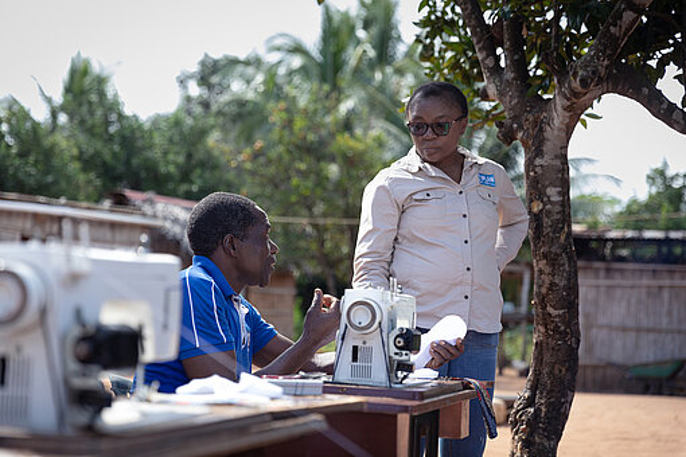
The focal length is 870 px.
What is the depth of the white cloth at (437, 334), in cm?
343.6
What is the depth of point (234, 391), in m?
2.37
